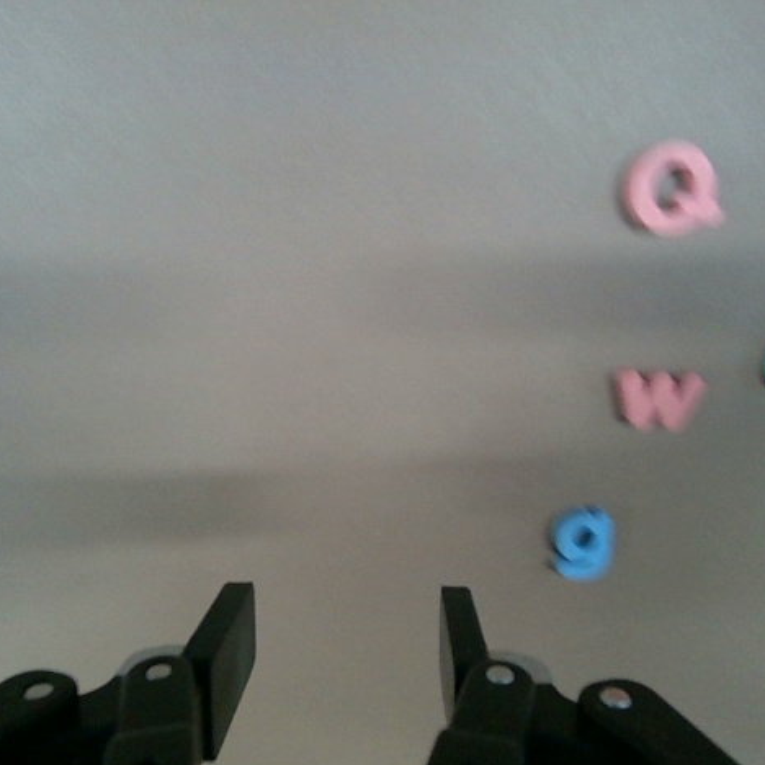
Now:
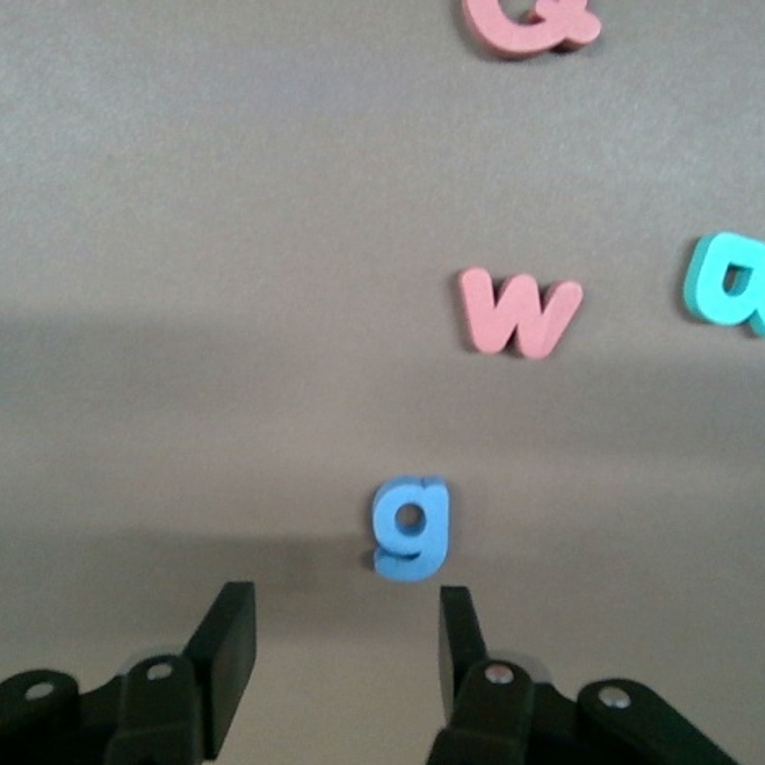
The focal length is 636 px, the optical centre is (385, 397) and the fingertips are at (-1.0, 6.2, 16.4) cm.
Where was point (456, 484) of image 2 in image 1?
[616, 515]
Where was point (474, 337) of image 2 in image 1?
[631, 416]
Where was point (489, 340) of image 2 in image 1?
[641, 417]
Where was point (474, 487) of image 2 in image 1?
[629, 517]
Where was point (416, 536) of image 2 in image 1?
[588, 550]
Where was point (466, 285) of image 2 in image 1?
[623, 379]
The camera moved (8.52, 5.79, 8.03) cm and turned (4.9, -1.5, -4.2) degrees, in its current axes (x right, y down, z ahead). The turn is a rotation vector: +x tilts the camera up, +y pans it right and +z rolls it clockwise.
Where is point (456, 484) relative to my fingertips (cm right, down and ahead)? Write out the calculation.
In image 1: (616, 515)
Lens distortion: small
With the camera's turn undone = (616, 515) rotated by (-4.9, 1.5, 4.2) degrees = (629, 592)
Shift in x = 629 - 456 = 173 px
Pixels from centre = 629 - 385 = 244 px
Depth = (focal length * move right - pixels from centre * move ahead) / shift = (636 * 8.52 - 244 * 8.03) / 173 = (5418.72 - 1959.32) / 173 = 3459.4 / 173 = 20.0 cm
Right of the camera = (x - centre x) * depth / focal length = (456 - 385) * 20.0 / 636 = 2.2 cm
Down from the camera = (y - centre y) * depth / focal length = (484 - 397) * 20.0 / 636 = 2.7 cm
From the fingertips = (right, down, depth) - fingertips = (2.2, 2.7, 20.0) - (-1.0, 6.2, 16.4) = (3.2, -3.5, 3.6) cm
If I closed now, would that point be between the fingertips? no
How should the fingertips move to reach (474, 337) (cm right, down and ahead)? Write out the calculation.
In image 1: (631, 416)
Lens distortion: small
With the camera's turn undone = (631, 416) rotated by (-4.9, 1.5, 4.2) degrees = (648, 490)
Shift in x = 648 - 474 = 174 px
Pixels from centre = 648 - 385 = 263 px
Depth = (focal length * move right - pixels from centre * move ahead) / shift = (636 * 8.52 - 263 * 8.03) / 174 = (5418.72 - 2111.89) / 174 = 3306.83 / 174 = 19.0 cm
Right of the camera = (x - centre x) * depth / focal length = (474 - 385) * 19.0 / 636 = 2.7 cm
Down from the camera = (y - centre y) * depth / focal length = (337 - 397) * 19.0 / 636 = -1.8 cm
From the fingertips = (right, down, depth) - fingertips = (2.7, -1.8, 19.0) - (-1.0, 6.2, 16.4) = (3.7, -8.0, 2.6) cm
If I closed now, would that point be between the fingertips? no
